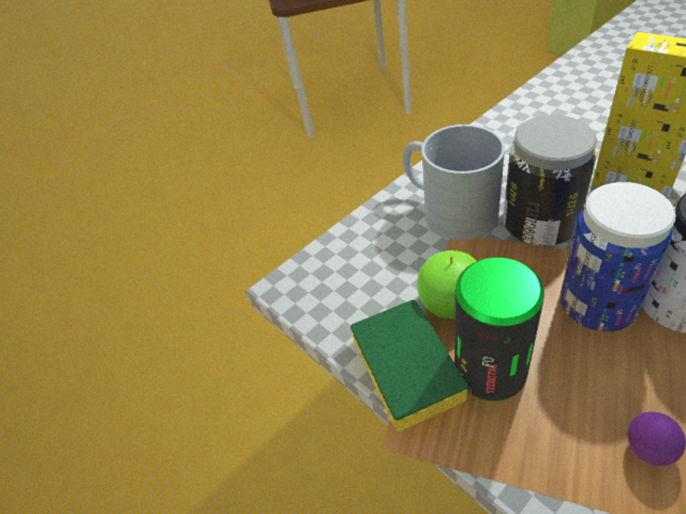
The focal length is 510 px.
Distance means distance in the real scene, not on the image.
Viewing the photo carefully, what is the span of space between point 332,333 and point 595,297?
0.826 ft

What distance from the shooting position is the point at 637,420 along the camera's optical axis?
0.38 meters

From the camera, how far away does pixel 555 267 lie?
533 mm

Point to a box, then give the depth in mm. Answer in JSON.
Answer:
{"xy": [657, 109], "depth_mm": 505}

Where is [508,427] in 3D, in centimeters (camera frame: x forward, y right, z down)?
(42.5, 14.1, 14.5)

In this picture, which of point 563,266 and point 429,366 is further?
point 563,266

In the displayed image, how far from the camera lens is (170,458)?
44.38 inches

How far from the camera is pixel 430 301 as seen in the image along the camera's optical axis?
48.2 centimetres

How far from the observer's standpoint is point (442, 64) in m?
2.14

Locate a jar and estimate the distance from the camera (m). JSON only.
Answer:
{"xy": [548, 179], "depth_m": 0.484}

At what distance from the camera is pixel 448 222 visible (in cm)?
56.7

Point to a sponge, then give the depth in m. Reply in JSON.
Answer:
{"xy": [408, 364], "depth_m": 0.451}

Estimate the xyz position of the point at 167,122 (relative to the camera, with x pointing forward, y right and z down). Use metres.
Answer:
(2.124, -0.702, -0.543)

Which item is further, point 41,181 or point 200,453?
point 41,181

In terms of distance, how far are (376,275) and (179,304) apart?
99.5 cm

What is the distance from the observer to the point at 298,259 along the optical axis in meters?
0.60

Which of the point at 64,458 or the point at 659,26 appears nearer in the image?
the point at 659,26

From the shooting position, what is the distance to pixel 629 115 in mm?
526

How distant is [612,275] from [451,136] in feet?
0.81

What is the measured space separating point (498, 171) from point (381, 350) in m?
0.23

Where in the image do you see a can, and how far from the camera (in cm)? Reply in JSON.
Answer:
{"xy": [496, 326], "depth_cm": 35.9}
